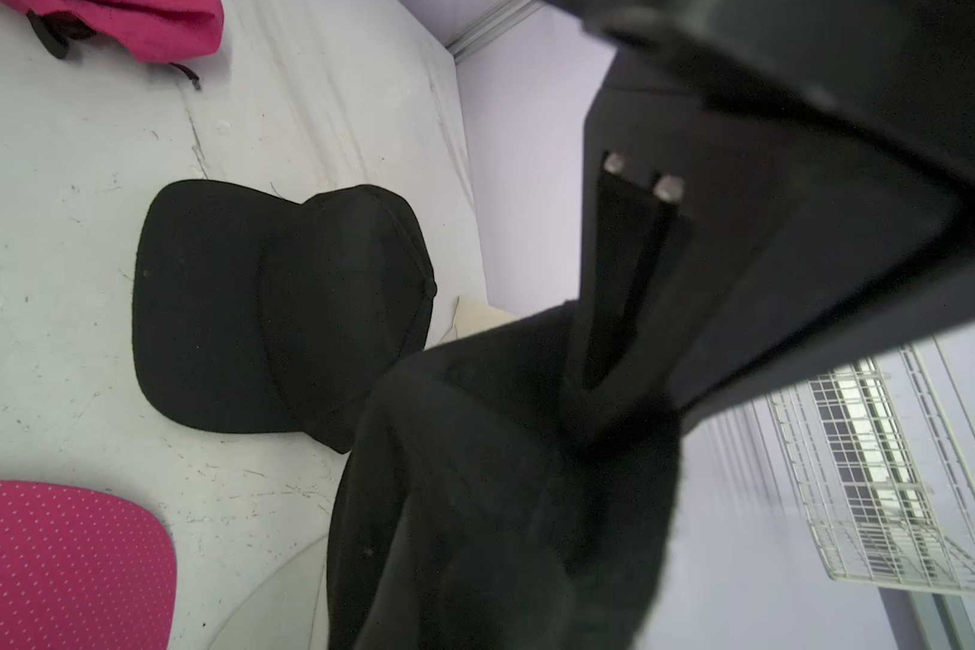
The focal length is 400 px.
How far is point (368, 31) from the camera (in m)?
0.56
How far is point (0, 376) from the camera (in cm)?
21.0
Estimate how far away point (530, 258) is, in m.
0.65
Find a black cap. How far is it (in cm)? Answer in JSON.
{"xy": [282, 296], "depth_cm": 29.4}
